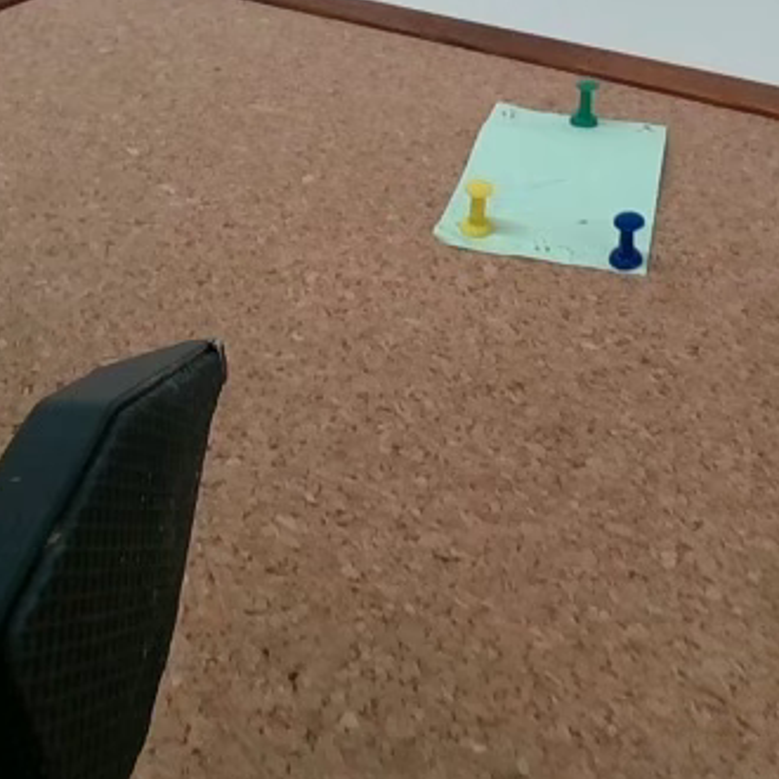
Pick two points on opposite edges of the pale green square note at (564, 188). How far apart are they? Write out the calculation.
Actual size ~ 5.0 cm
Endpoints: (464, 174), (654, 201)
Apparent size = sqrt((654 - 464)**2 + (201 - 174)**2) = 192 px
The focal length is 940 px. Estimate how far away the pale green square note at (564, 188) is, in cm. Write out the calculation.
Distance = focal length * actual size / apparent size = 940 * 5.0 / 192 = 24.5 cm
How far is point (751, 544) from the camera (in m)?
0.15
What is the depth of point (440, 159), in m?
0.26
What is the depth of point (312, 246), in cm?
22.1
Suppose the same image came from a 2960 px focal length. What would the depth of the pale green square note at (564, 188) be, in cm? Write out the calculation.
Distance = focal length * actual size / apparent size = 2960 * 5.0 / 192 = 77.1 cm
